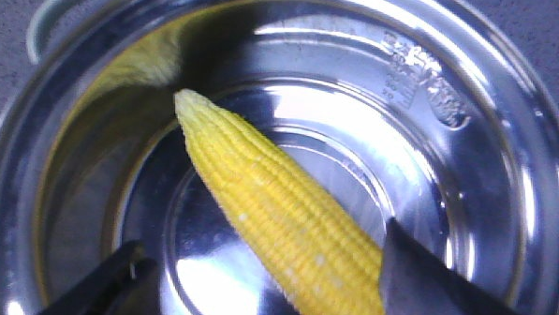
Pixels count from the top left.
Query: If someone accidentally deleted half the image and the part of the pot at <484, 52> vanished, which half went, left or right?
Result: right
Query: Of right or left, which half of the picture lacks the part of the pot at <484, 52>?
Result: left
